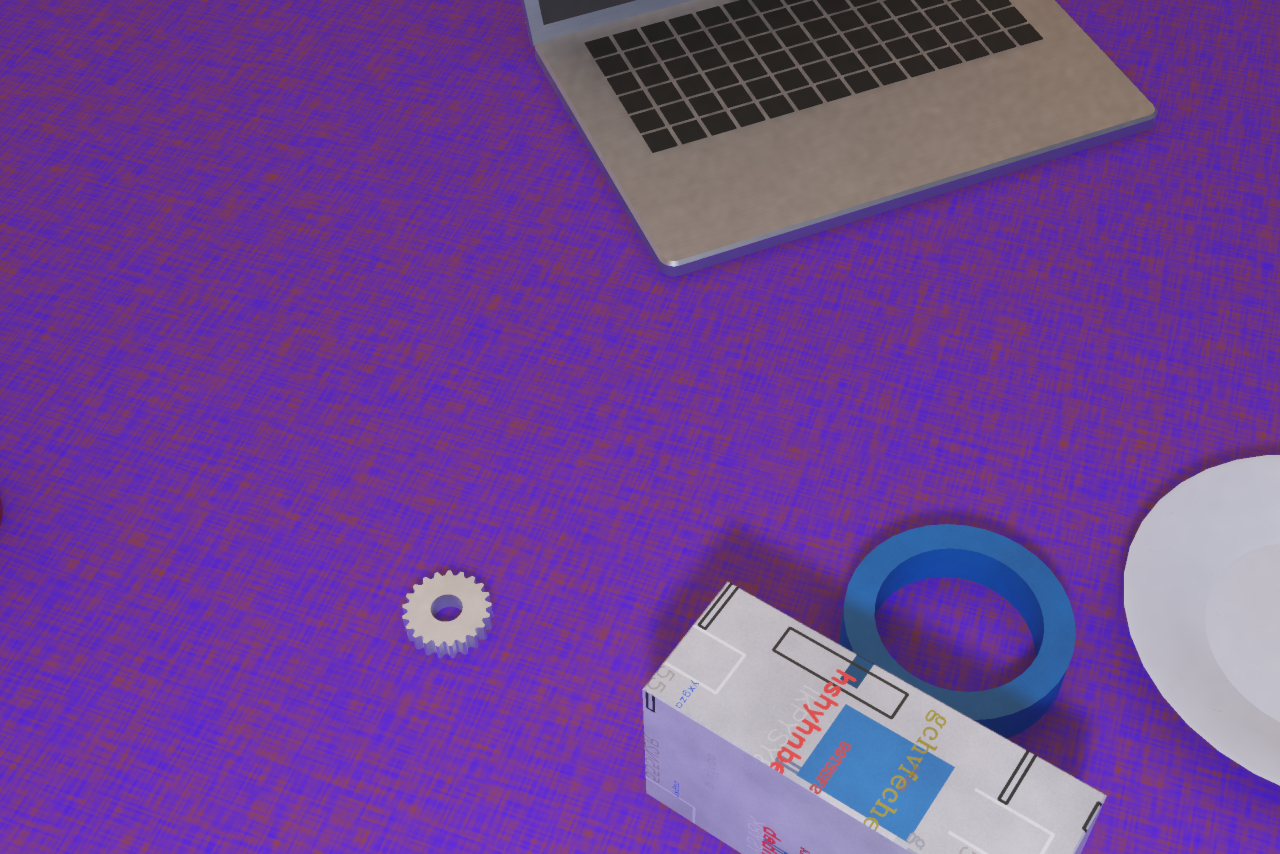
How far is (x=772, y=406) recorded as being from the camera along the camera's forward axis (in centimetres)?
84.5

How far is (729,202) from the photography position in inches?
36.41

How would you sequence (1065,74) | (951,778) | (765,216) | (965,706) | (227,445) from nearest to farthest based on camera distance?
1. (951,778)
2. (965,706)
3. (227,445)
4. (765,216)
5. (1065,74)

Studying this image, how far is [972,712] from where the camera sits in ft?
2.311

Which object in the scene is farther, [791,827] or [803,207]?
[803,207]

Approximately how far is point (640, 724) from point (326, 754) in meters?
0.141

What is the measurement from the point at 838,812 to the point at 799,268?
1.247 ft

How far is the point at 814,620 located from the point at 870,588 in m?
0.034

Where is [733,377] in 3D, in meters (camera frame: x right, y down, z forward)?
(0.049, -0.026, 0.858)

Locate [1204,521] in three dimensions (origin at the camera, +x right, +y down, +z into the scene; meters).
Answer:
(0.271, 0.045, 0.779)

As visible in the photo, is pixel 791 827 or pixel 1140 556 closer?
pixel 791 827

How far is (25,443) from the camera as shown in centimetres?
84.0

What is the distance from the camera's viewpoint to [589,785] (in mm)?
713

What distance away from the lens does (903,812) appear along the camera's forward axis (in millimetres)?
603

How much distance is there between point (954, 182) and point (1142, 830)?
398mm

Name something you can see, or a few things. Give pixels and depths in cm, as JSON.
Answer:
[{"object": "gear", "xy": [455, 629], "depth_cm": 75.2}]

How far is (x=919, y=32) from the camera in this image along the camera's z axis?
1.017m

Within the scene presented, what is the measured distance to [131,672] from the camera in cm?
75.3
